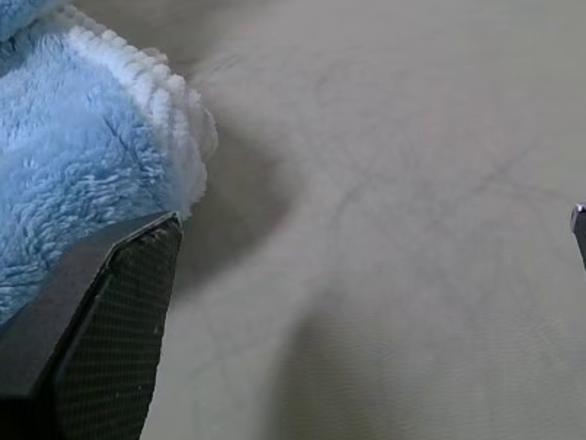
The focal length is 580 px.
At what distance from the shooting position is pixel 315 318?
118mm

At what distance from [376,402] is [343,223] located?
4.1 cm

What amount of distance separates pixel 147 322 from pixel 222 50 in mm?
108

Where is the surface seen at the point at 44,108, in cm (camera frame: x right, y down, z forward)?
(-4.8, -2.2, 11.3)

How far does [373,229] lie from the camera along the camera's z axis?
0.427 ft

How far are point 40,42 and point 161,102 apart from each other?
0.048m

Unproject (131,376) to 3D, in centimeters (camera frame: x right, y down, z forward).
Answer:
(-2.2, 2.1, 8.0)

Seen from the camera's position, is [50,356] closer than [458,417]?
Yes

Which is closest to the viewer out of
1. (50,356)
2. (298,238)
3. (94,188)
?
(50,356)

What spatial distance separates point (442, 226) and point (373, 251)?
17 mm

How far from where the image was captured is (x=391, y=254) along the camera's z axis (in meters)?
0.126

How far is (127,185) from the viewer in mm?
92

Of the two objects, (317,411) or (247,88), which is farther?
(247,88)

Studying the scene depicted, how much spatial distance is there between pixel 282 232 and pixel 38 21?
0.249ft

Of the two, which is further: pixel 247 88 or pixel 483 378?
pixel 247 88

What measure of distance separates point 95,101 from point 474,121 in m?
0.094

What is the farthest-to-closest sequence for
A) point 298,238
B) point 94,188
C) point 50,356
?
point 298,238, point 94,188, point 50,356

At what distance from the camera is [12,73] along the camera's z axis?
0.128 m

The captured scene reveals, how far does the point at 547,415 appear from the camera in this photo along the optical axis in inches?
4.02

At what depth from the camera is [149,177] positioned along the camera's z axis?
3.73 inches

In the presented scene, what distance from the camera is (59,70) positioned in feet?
0.404

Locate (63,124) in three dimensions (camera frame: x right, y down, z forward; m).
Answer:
(-0.040, -0.017, 0.102)

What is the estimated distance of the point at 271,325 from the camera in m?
0.117
